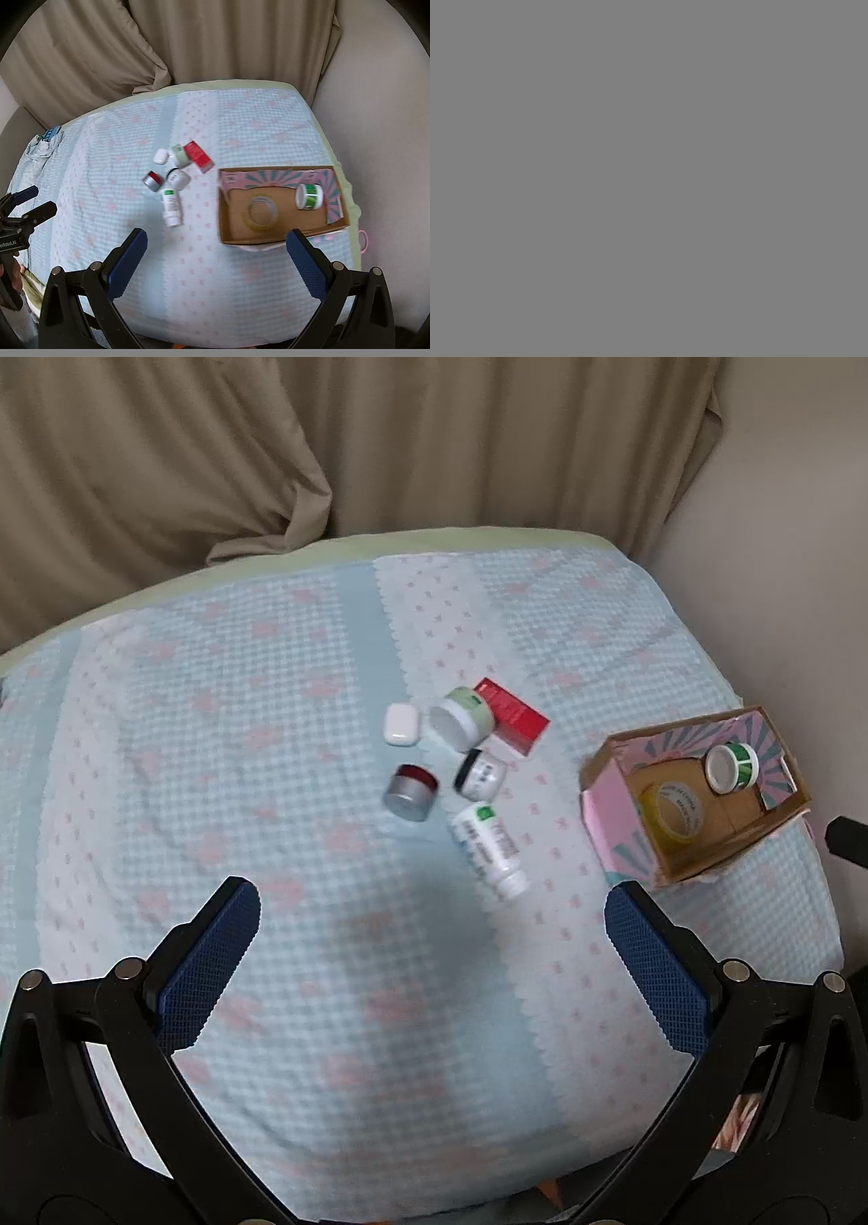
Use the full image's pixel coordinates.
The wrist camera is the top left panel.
the cardboard box at 279,239 depth:
30 centimetres.
the green-labelled tub at 309,196 camera distance:
35 centimetres.
the tape roll at 262,212 depth:
41 centimetres.
depth of the spot at pixel 194,50:
59 centimetres.
true distance the green-labelled tub at 309,196 to the tape roll at 262,212:
13 centimetres.
distance from camera to the spot at pixel 323,232:
29 centimetres.
